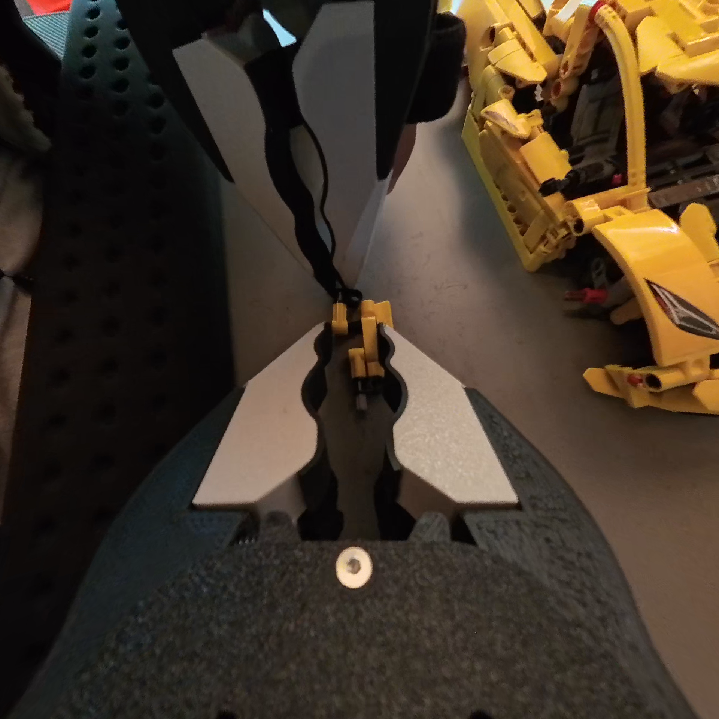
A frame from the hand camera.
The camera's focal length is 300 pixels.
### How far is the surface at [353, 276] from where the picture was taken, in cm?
14.7

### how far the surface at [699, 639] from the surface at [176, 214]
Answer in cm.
29.8

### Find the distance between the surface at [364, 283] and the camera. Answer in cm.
16.7

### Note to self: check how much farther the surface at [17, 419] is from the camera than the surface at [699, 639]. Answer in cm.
2.8

